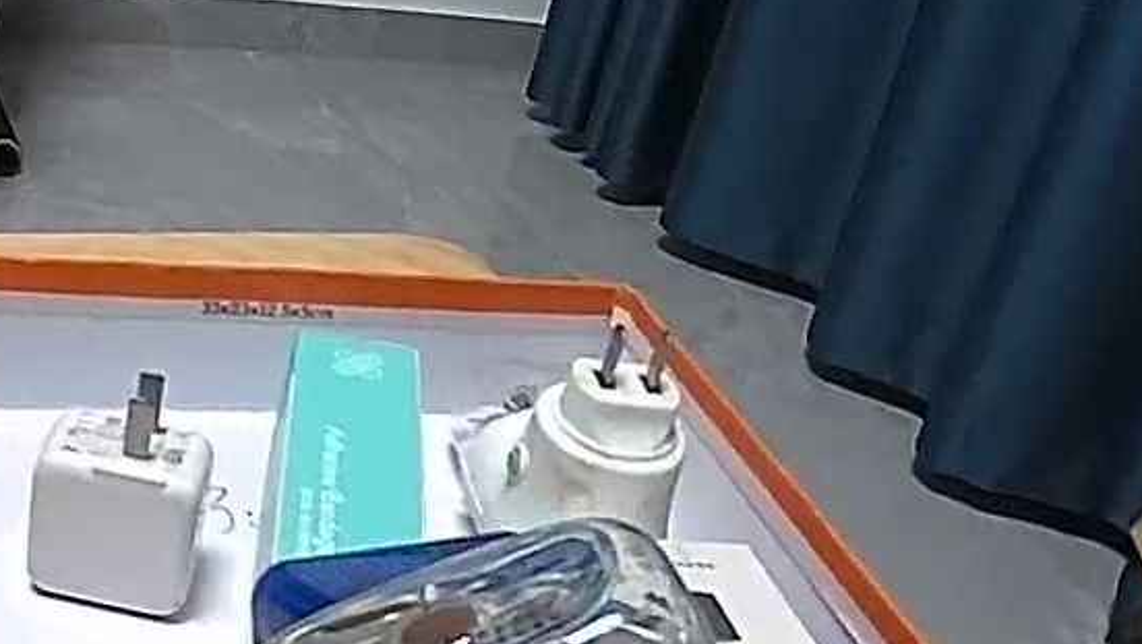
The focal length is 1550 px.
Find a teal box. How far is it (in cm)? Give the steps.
Location: (350, 452)
Edges: (278, 447), (423, 447)
Size in the image = 423 - 278 = 145 px
Actual size: about 3.2 cm
Distance = focal length * actual size / size in the image = 1550 * 3.2 / 145 = 34.2 cm
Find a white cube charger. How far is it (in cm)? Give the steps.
Location: (121, 514)
Edges: (99, 608), (141, 373)
Size in the image = sqrt((141 - 99)^2 + (608 - 373)^2) = 239 px
Actual size: about 5.6 cm
Distance = focal length * actual size / size in the image = 1550 * 5.6 / 239 = 36.3 cm
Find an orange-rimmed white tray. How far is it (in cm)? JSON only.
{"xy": [880, 611], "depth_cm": 38.7}
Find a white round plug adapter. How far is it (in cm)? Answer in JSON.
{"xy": [607, 444], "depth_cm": 38.1}
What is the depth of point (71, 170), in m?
1.447
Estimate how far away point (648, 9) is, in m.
1.644
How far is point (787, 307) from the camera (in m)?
1.575
